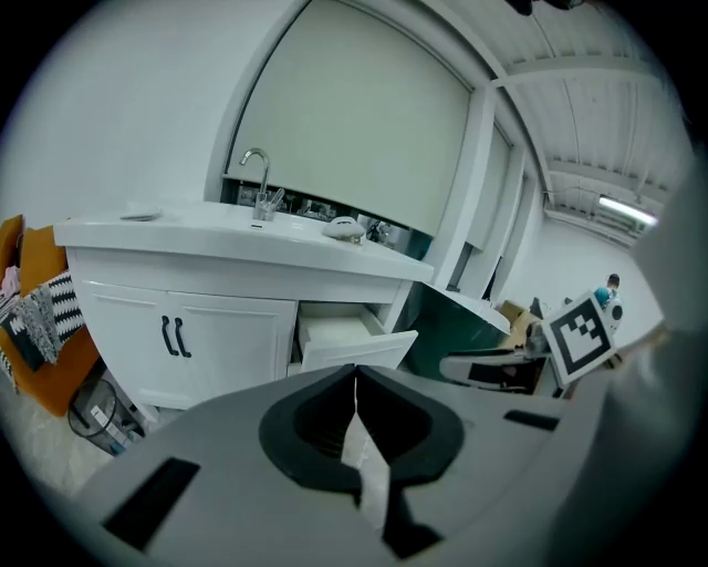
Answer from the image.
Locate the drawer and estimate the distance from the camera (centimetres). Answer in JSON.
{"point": [357, 343], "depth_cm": 33.1}
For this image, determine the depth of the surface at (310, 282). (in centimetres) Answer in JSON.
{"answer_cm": 37.6}
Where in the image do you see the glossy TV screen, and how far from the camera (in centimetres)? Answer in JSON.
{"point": null, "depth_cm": null}
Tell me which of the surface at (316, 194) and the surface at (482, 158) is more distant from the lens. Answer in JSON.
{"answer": "surface at (482, 158)"}
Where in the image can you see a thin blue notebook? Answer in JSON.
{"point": null}
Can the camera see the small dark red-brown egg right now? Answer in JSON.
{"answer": false}
